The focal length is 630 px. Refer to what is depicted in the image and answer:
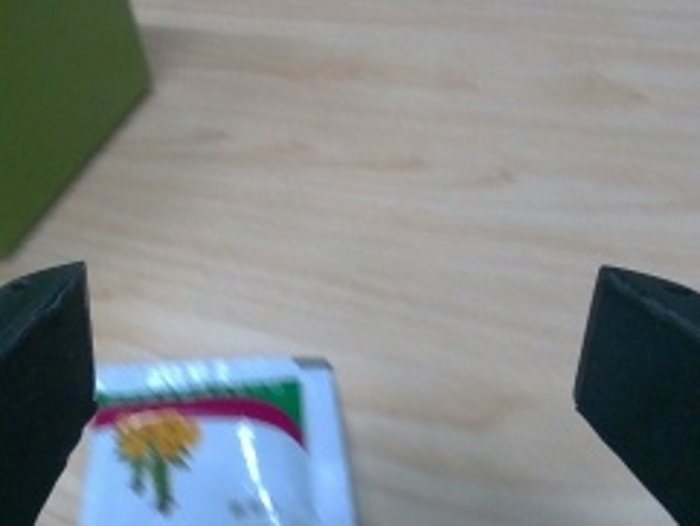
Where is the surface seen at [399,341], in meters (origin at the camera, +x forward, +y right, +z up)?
(0.195, 0.014, -0.024)

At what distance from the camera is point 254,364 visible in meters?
0.185

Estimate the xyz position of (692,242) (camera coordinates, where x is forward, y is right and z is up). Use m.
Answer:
(0.220, 0.110, 0.007)

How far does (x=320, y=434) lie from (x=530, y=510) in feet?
0.179

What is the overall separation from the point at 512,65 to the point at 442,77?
0.107 ft

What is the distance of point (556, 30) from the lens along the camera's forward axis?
320 mm

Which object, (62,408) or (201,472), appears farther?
(201,472)

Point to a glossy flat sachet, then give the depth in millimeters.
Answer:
(219, 498), 153 millimeters

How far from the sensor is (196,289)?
0.693ft

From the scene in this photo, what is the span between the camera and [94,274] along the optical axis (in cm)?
21.7

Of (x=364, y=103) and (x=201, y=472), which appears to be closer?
(x=201, y=472)

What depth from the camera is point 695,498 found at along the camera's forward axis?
79 millimetres

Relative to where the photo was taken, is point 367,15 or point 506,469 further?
point 367,15

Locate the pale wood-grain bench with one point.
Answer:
(530,187)

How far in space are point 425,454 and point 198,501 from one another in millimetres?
60

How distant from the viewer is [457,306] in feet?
0.669

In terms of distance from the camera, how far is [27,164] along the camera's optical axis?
0.221 meters

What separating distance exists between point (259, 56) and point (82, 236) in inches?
5.47

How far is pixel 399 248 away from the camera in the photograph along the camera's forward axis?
222 mm
